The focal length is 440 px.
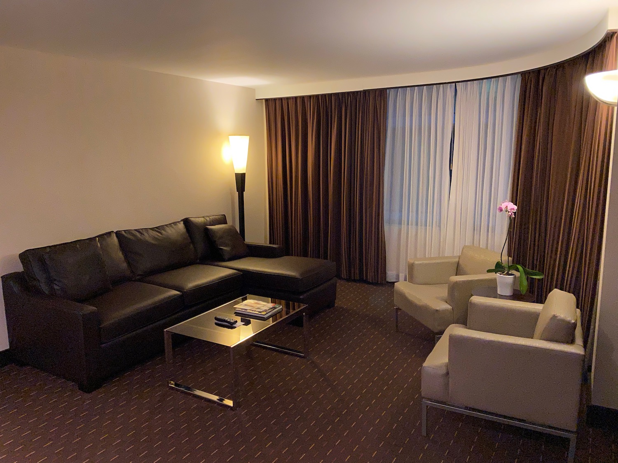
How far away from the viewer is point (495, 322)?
9.31 ft

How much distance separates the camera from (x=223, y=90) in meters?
5.47

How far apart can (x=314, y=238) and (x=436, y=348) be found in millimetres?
3275

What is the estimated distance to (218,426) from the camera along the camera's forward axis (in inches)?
104

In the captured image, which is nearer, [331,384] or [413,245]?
[331,384]

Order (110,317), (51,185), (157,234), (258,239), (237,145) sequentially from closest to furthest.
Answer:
(110,317), (51,185), (157,234), (237,145), (258,239)

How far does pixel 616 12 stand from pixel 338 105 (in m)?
3.16

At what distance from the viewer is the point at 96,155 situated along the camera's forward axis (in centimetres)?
408

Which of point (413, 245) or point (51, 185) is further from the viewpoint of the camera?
point (413, 245)

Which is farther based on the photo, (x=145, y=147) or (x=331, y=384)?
(x=145, y=147)

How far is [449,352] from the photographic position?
2.44 m

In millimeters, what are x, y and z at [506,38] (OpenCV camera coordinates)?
(1520, -1490, 3418)

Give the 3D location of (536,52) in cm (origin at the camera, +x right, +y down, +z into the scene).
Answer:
(203, -160, 396)

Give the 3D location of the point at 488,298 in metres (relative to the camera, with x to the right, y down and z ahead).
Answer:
(1.17, 0.44, 2.89)

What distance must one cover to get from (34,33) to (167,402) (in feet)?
8.70

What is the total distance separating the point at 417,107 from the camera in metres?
5.19

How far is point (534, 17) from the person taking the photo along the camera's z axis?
2.88m

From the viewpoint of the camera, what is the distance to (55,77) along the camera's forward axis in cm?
372

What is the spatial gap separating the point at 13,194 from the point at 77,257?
2.34ft

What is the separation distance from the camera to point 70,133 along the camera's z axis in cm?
385

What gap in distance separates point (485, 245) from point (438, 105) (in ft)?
5.49

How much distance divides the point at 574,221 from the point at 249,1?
9.98 ft

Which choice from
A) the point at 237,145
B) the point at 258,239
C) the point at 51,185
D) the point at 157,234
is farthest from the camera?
the point at 258,239
